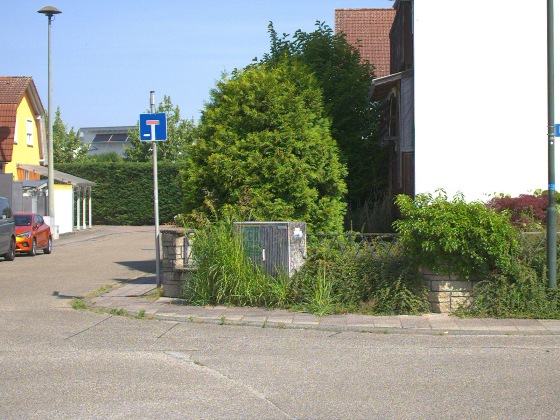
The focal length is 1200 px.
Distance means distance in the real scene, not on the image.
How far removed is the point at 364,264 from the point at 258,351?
400 cm

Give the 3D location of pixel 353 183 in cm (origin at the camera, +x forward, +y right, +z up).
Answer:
(2641, 162, 57)

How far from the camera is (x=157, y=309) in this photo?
15.6 m

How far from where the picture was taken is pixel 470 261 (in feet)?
46.2

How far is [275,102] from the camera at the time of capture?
21.4 m

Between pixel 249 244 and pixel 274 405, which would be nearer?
pixel 274 405

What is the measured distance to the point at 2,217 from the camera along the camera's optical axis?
33023mm

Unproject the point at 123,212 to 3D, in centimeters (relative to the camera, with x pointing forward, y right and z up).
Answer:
(7999, -1045, -17)

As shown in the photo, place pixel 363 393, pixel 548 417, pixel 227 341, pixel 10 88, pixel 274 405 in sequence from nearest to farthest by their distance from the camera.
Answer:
pixel 548 417 < pixel 274 405 < pixel 363 393 < pixel 227 341 < pixel 10 88

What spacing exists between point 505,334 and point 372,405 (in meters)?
4.48

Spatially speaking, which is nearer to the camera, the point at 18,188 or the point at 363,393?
the point at 363,393

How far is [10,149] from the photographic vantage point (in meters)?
61.4

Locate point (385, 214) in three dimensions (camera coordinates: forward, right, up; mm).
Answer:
(24675, 2174, -90)

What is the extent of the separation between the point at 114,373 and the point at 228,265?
20.9ft

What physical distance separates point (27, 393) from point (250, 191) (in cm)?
1246

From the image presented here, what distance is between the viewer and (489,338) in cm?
1266

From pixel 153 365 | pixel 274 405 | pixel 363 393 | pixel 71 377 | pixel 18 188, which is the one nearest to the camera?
pixel 274 405

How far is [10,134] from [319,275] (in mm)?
48811

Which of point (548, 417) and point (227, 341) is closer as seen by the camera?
point (548, 417)

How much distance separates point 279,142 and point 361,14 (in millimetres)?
39497

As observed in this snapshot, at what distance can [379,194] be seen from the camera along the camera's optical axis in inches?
1036

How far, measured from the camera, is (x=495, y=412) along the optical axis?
820cm

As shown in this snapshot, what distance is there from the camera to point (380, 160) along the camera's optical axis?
88.7 ft
